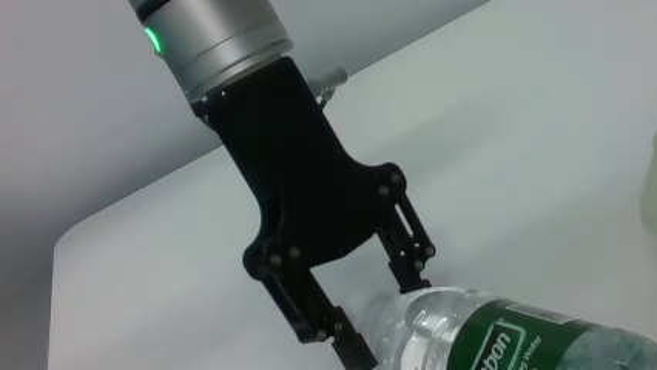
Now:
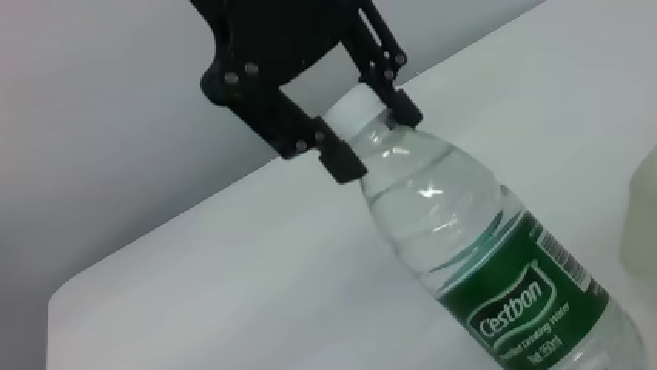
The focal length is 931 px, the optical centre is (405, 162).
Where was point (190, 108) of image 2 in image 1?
hidden
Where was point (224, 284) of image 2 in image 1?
[233, 233]
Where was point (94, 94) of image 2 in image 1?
[106, 38]
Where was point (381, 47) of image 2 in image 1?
moved
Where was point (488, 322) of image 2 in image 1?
moved
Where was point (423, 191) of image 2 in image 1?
moved
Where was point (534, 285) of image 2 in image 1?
moved
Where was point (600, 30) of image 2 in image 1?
out of view
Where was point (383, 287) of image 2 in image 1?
hidden
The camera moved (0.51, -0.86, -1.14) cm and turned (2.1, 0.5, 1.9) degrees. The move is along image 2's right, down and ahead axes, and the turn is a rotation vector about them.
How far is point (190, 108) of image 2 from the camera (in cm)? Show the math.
In image 1: hidden, so can't triangulate
Depth ≈ 83.8 cm
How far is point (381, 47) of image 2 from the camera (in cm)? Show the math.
In image 1: it moved, so can't triangulate
Depth ≈ 40.9 cm
